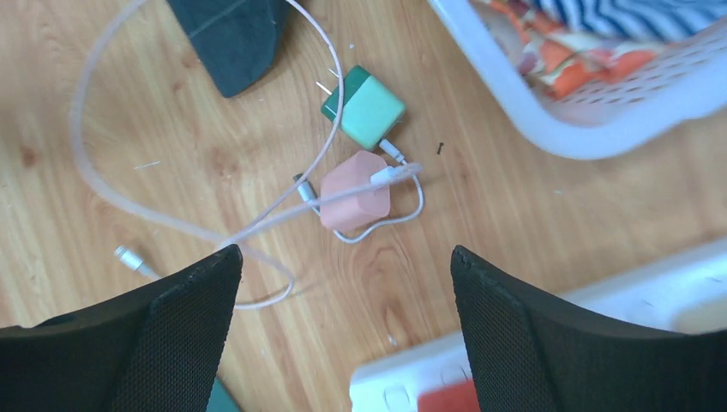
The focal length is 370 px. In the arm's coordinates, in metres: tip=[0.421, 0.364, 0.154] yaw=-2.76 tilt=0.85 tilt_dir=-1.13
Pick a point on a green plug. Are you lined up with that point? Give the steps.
Green plug: pixel (375, 107)
Spot straight below the gripper: (365, 227)
Offset right in the image: about 0.008 m
Offset up in the image: about 0.082 m
Image right, in the arm's axes = (cos(yaw), sin(yaw)) = (cos(-2.76), sin(-2.76)) = (-0.928, -0.372)
Image up, in the arm's axes = (-sin(yaw), cos(yaw)) = (0.372, -0.928)
Move = offset right * image right + offset up * image up = 0.008 * (-0.928, -0.372) + 0.082 * (0.372, -0.928) = (0.023, -0.079) m
Goal = tip + move = (0.421, 0.364) + (0.023, -0.079) = (0.444, 0.285) m
Distance to move = sqrt(0.023^2 + (-0.079)^2) = 0.082 m
Lined up (within 0.02 m)? 0.082 >= 0.02, so no
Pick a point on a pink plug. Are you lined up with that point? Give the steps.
Pink plug: pixel (359, 209)
Spot straight below the gripper: (365, 227)
Offset right in the image: about -0.002 m
Offset up in the image: about 0.015 m
Image right, in the arm's axes = (cos(yaw), sin(yaw)) = (cos(-2.76), sin(-2.76)) = (-0.928, -0.372)
Image up, in the arm's axes = (-sin(yaw), cos(yaw)) = (0.372, -0.928)
Move = offset right * image right + offset up * image up = -0.002 * (-0.928, -0.372) + 0.015 * (0.372, -0.928) = (0.007, -0.013) m
Goal = tip + move = (0.421, 0.364) + (0.007, -0.013) = (0.428, 0.351) m
Distance to move = sqrt(0.007^2 + (-0.013)^2) = 0.015 m
Lined up (within 0.02 m)? 0.015 < 0.02, so yes
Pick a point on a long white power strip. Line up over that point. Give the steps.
Long white power strip: pixel (667, 295)
Spot straight below the gripper: (365, 227)
Offset right in the image: about 0.192 m
Offset up in the image: about -0.039 m
Image right, in the arm's axes = (cos(yaw), sin(yaw)) = (cos(-2.76), sin(-2.76)) = (-0.928, -0.372)
Image up, in the arm's axes = (-sin(yaw), cos(yaw)) = (0.372, -0.928)
Move = offset right * image right + offset up * image up = 0.192 * (-0.928, -0.372) + (-0.039) * (0.372, -0.928) = (-0.193, -0.035) m
Goal = tip + move = (0.421, 0.364) + (-0.193, -0.035) = (0.228, 0.329) m
Distance to move = sqrt((-0.193)^2 + (-0.035)^2) = 0.196 m
Lined up to begin with (within 0.02 m)? 0.196 >= 0.02, so no
